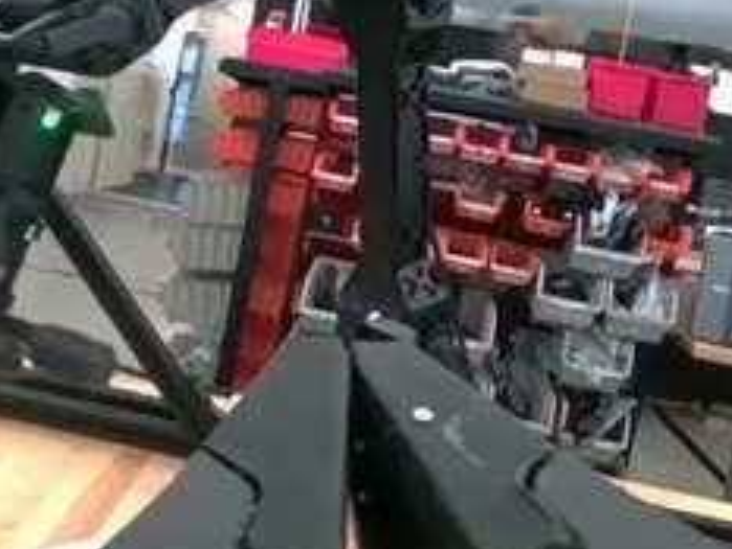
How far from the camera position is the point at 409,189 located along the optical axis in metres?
0.729

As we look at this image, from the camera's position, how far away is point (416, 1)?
0.676 m

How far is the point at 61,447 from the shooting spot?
0.728m

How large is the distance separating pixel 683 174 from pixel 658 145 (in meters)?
0.085

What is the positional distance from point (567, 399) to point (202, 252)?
968 millimetres

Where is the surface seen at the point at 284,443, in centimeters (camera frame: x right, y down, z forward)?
(-0.6, 1.2, 7.5)

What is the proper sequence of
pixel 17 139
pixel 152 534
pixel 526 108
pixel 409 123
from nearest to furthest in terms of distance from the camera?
1. pixel 152 534
2. pixel 17 139
3. pixel 409 123
4. pixel 526 108

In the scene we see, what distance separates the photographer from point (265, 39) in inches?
101.06

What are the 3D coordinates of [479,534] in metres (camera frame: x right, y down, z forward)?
(0.007, 0.016, 0.064)

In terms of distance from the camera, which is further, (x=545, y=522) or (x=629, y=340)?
(x=629, y=340)

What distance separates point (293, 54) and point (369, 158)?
73.67 inches

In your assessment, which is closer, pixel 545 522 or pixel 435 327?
pixel 545 522

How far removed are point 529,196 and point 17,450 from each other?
164.2cm

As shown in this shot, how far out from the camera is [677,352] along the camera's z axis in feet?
8.144

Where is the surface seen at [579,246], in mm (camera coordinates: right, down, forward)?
(438, -64, 2200)

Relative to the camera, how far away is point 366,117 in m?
0.716

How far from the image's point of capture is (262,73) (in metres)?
2.497

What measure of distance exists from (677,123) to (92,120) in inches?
76.36

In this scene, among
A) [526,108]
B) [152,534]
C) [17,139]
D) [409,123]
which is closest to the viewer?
[152,534]

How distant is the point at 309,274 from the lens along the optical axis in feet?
8.030

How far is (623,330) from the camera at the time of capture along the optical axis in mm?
2183

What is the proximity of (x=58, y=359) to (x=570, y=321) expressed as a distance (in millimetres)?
1808

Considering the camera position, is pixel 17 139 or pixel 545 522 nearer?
pixel 545 522
